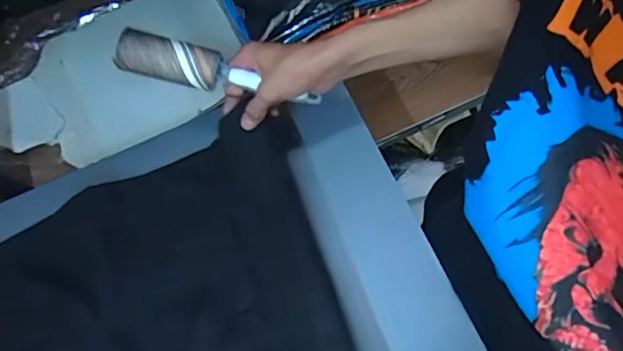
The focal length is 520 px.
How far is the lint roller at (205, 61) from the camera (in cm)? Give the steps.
Edges: (116, 46), (321, 99)
True size: about 23.2 cm
Size in the image = sqrt((321 - 116)^2 + (99 - 46)^2) = 212 px
Depth = focal length * true size / size in the image = 520 * 23.2 / 212 = 56.9 cm
